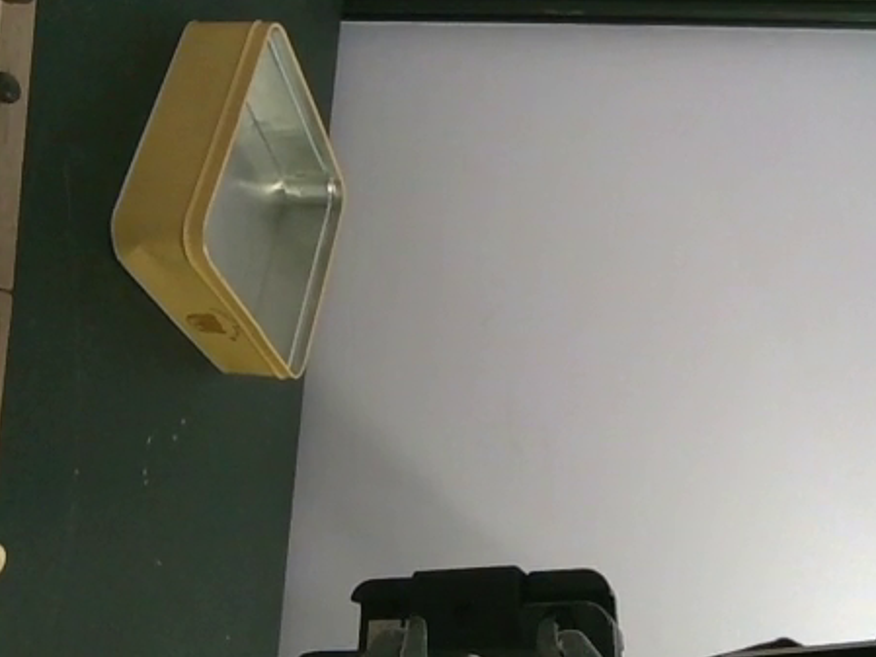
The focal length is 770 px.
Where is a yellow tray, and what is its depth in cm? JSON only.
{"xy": [207, 162], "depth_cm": 43.1}
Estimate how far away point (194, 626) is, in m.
0.560
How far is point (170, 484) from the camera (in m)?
0.509
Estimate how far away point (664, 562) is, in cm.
73.4
